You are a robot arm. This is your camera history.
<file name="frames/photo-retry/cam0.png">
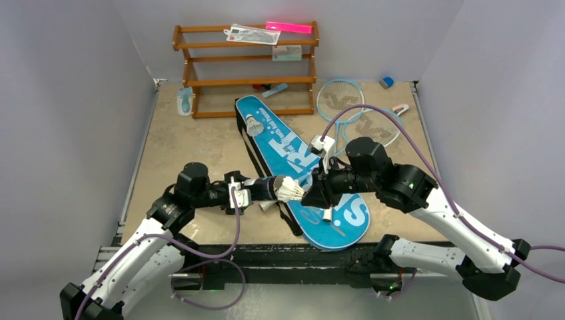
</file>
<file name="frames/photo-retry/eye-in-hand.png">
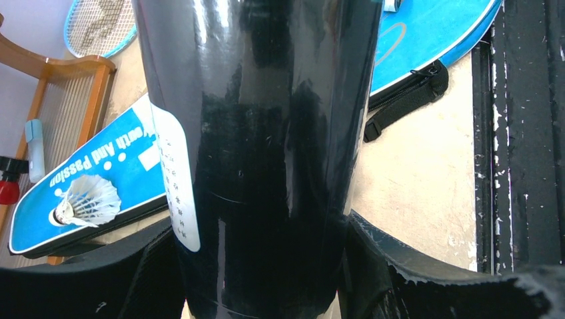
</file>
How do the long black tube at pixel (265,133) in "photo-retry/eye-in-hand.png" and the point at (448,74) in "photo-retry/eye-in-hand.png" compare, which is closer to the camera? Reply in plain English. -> Of the long black tube at pixel (265,133) in "photo-retry/eye-in-hand.png" and the point at (448,74) in "photo-retry/eye-in-hand.png", nearest the camera position is the long black tube at pixel (265,133) in "photo-retry/eye-in-hand.png".
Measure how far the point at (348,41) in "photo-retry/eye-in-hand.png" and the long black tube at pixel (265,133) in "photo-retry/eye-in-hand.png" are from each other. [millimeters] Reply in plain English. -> Measured point to point, the point at (348,41) in "photo-retry/eye-in-hand.png" and the long black tube at pixel (265,133) in "photo-retry/eye-in-hand.png" are 27 mm apart.
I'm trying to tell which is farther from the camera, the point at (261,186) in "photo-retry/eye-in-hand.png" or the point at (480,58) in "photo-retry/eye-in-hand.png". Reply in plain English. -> Comparing the point at (480,58) in "photo-retry/eye-in-hand.png" and the point at (261,186) in "photo-retry/eye-in-hand.png", the more distant object is the point at (480,58) in "photo-retry/eye-in-hand.png".
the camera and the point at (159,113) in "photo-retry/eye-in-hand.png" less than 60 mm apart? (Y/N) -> N
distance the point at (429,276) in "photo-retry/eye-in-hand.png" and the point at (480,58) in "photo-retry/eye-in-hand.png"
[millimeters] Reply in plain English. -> Between the point at (429,276) in "photo-retry/eye-in-hand.png" and the point at (480,58) in "photo-retry/eye-in-hand.png", the distance is 283 mm.
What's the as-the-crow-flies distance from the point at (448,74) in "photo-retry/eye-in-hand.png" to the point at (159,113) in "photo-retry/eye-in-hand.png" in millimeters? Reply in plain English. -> The direct distance between the point at (448,74) in "photo-retry/eye-in-hand.png" and the point at (159,113) in "photo-retry/eye-in-hand.png" works out to 290 mm.
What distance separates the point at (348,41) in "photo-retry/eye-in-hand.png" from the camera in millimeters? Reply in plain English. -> Relative to the camera, the point at (348,41) in "photo-retry/eye-in-hand.png" sits at a depth of 63 mm.
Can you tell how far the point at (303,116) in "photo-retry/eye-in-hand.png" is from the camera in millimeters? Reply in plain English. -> The distance between the lens and the point at (303,116) in "photo-retry/eye-in-hand.png" is 65 mm.
